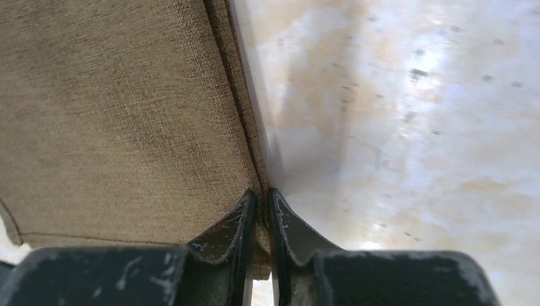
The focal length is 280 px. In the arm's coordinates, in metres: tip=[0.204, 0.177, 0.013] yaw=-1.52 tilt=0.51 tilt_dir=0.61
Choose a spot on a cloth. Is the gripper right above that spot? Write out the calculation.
Cloth: pixel (132, 155)
Going straight down, the gripper lands at: (262, 192)
Error right in the picture: about -0.078 m
Error up in the picture: about 0.013 m
Picture right, in the arm's axes = (cos(yaw), sin(yaw)) = (cos(-1.52), sin(-1.52)) = (0.051, -0.999)
Picture up, in the arm's axes = (-sin(yaw), cos(yaw)) = (0.999, 0.051)
Move = error right * picture right + error up * picture up = -0.078 * (0.051, -0.999) + 0.013 * (0.999, 0.051) = (0.009, 0.079) m
New position = tip + move = (0.204, 0.177) + (0.009, 0.079) = (0.213, 0.256) m
Distance to move = sqrt(0.009^2 + 0.079^2) = 0.080 m
Lined up (within 0.02 m)? 0.080 >= 0.02, so no
